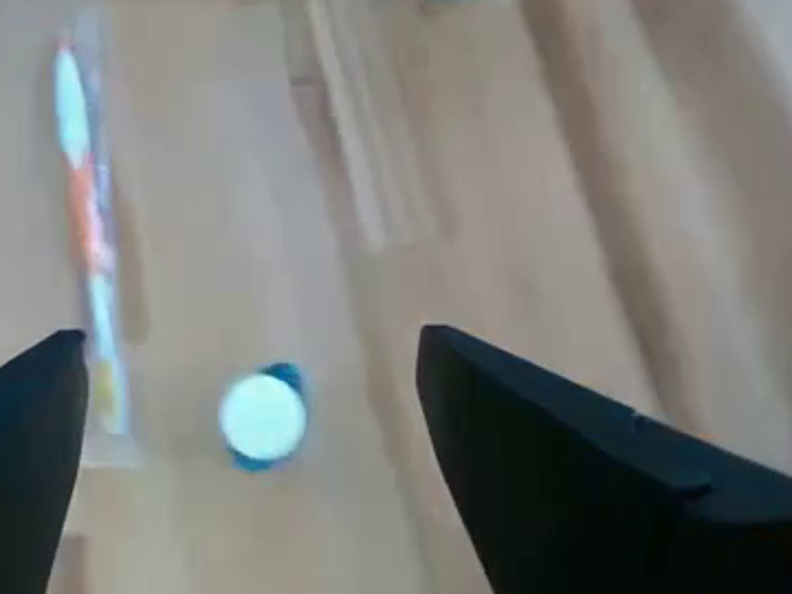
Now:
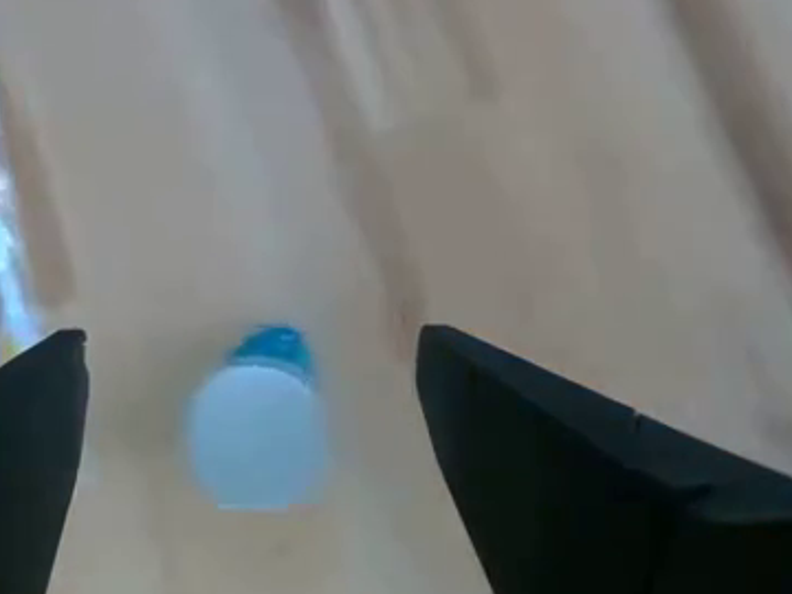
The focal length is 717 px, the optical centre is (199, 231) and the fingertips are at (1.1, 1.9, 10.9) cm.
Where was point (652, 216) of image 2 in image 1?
[557, 332]
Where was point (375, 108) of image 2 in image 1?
[372, 236]
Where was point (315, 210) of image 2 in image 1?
[323, 299]
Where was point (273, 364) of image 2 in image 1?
[282, 382]
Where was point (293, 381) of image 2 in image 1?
[294, 395]
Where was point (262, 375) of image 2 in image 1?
[273, 383]
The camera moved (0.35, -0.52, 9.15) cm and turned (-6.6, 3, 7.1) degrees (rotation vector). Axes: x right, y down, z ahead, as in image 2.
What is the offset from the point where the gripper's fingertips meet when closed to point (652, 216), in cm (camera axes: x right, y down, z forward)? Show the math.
In image 1: (557, 332)
Lens distortion: small
With the camera's turn undone = (557, 332) rotated by (6.6, -3, -7.1) degrees = (514, 206)
Parallax in x = 514 - 652 = -138 px
Pixels from centre = 514 - 199 = 315 px
Depth = (focal length * move right - pixels from centre * move ahead) / parallax = (717 * 0.35 - 315 * 9.15) / (-138) = (250.95 - 2882.25) / (-138) = -2631.3 / (-138) = 19.1 cm
Right of the camera = (x - centre x) * depth / focal length = (652 - 199) * 19.1 / 717 = 12.1 cm
Down from the camera = (y - centre y) * depth / focal length = (216 - 231) * 19.1 / 717 = -0.4 cm
From the fingertips = (right, down, depth) - fingertips = (12.1, -0.4, 19.1) - (1.1, 1.9, 10.9) = (11.0, -2.3, 8.2) cm
Would closing now pinch that exact spot? no
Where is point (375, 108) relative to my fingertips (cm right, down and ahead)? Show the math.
In image 1: (372, 236)
Lens distortion: small
With the camera's turn undone = (372, 236) rotated by (6.6, -3, -7.1) degrees = (328, 135)
Parallax in x = 328 - 375 = -47 px
Pixels from centre = 328 - 199 = 129 px
Depth = (focal length * move right - pixels from centre * move ahead) / parallax = (717 * 0.35 - 129 * 9.15) / (-47) = (250.95 - 1180.35) / (-47) = -929.4 / (-47) = 19.8 cm
Right of the camera = (x - centre x) * depth / focal length = (375 - 199) * 19.8 / 717 = 4.9 cm
Down from the camera = (y - centre y) * depth / focal length = (108 - 231) * 19.8 / 717 = -3.4 cm
From the fingertips = (right, down, depth) - fingertips = (4.9, -3.4, 19.8) - (1.1, 1.9, 10.9) = (3.8, -5.3, 8.9) cm
Would closing now pinch that exact spot? no
